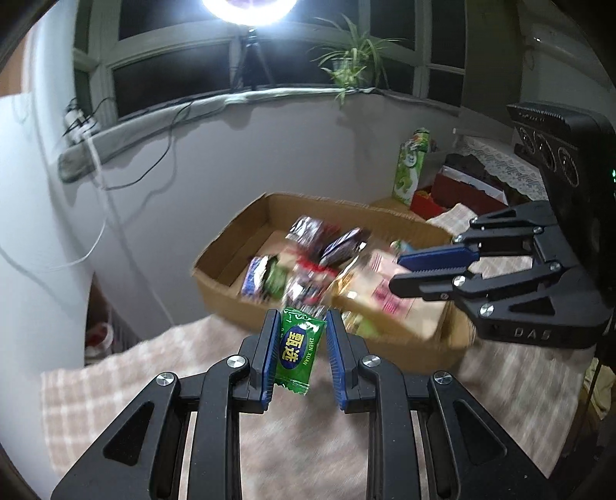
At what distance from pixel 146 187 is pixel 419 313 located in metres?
0.580

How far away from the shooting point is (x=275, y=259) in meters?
0.273

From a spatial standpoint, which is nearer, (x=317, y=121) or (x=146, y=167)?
(x=146, y=167)

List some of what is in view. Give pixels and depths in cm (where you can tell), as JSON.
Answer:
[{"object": "checked cloth", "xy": [154, 369]}, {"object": "green candy packet", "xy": [297, 351], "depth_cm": 11.0}]

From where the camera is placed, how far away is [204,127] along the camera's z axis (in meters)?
0.448

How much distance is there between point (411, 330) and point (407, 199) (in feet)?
2.719

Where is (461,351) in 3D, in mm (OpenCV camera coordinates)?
(119, 73, 140)

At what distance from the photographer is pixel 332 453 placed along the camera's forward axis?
0.138 meters

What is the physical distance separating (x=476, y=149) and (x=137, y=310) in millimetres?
1644

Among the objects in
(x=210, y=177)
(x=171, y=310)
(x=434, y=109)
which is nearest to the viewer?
(x=210, y=177)

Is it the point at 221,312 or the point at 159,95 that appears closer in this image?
the point at 221,312

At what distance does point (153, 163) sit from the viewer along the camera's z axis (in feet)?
1.406

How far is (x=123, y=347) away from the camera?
0.519 metres

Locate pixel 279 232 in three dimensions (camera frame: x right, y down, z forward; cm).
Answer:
(-3.5, -3.4, 34.2)

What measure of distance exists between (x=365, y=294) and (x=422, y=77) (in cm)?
183.5

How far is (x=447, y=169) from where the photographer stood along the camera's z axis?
2.570 ft

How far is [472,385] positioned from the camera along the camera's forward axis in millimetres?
167

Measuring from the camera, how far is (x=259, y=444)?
142mm
